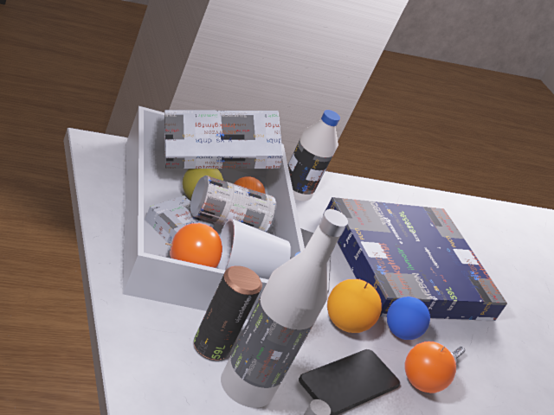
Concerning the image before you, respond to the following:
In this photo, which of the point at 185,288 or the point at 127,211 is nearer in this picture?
the point at 185,288

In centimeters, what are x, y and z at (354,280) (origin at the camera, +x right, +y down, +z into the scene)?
(11.7, 11.0, 144.0)

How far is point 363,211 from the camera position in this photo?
1.66m

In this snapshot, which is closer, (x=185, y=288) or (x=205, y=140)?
(x=185, y=288)

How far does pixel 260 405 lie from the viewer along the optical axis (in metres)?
1.26

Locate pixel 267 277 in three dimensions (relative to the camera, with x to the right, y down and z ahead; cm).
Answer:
(-1.5, 10.4, 142.3)

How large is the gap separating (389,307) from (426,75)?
345.7cm

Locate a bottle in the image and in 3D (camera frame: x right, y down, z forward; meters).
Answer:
[282,319], at (0.007, 0.137, 1.168)

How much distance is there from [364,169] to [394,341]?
2.37m

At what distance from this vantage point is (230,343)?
1286mm

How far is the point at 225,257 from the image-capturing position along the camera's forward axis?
1.46 metres

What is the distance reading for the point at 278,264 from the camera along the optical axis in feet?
4.64

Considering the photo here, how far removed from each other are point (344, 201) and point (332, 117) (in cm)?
15.0

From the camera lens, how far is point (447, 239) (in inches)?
66.53

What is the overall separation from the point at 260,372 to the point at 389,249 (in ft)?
1.49

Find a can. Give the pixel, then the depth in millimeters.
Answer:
(232, 204), 1457 millimeters

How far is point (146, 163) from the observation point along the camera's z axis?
1597 mm

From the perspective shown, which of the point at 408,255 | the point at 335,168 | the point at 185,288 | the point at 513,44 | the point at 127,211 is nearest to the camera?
the point at 185,288

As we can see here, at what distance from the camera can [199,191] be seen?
4.810 ft
